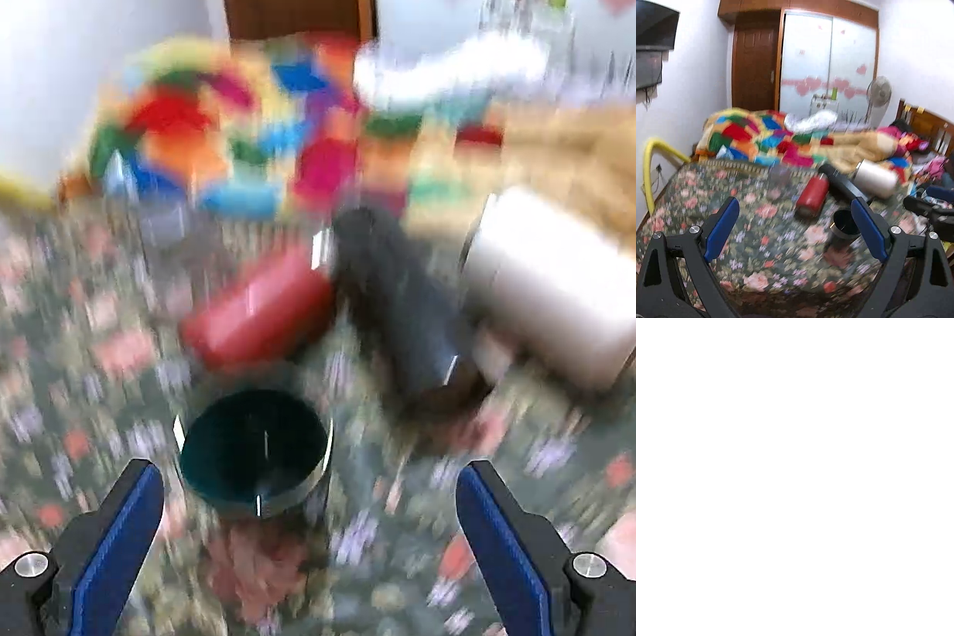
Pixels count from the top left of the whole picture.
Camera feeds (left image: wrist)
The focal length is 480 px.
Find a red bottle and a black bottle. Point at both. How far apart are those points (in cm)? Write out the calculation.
Red bottle: at (259, 313), depth ≈ 31.0 cm
Black bottle: at (406, 316), depth ≈ 28.3 cm
Difference in the image plane ≈ 9.1 cm
Depth difference = 31.0 − 28.3 = 2.7 cm
Total distance = √(difference in the image plane² + depth difference²) = √(9.1² + 2.7²) = 9.5 cm
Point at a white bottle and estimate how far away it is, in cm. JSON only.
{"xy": [561, 294], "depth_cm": 26.9}
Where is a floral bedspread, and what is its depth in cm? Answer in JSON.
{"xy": [383, 579], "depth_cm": 23.8}
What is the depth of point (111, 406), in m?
0.343
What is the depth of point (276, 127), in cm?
84.4
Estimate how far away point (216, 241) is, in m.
0.391
